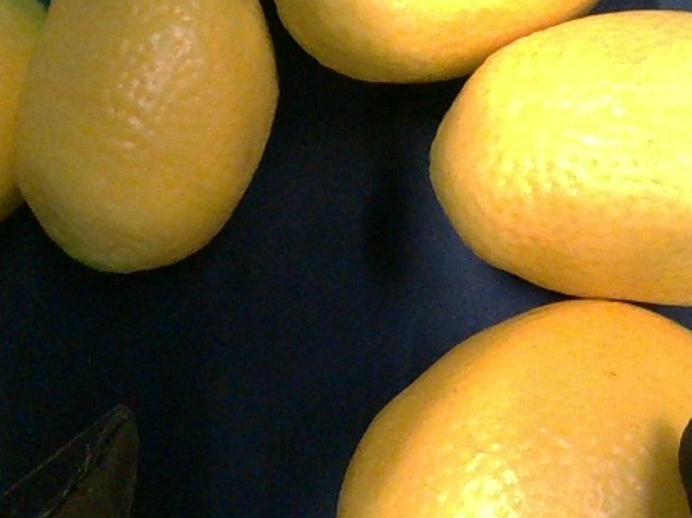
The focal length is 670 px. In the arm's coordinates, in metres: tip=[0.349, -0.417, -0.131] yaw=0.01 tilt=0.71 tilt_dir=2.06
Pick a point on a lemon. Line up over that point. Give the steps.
Lemon: pixel (535, 502)
Going straight down, the gripper lands at: (416, 434)
Error right in the picture ≈ 0.019 m
Error up in the picture ≈ -0.009 m
Picture right, in the arm's axes = (cos(yaw), sin(yaw)) = (cos(0.01), sin(0.01)) = (1.000, 0.010)
Picture up, in the arm's axes = (-sin(yaw), cos(yaw)) = (-0.010, 1.000)
Move = error right * picture right + error up * picture up = 0.019 * (1.000, 0.010) + (-0.009) * (-0.010, 1.000) = (0.019, -0.009) m
Target = tip + move = (0.349, -0.417) + (0.019, -0.009) = (0.368, -0.426) m
Length of the move = sqrt(0.019^2 + (-0.009)^2) = 0.021 m
Lined up to begin with (within 0.02 m)? 0.021 >= 0.02, so no
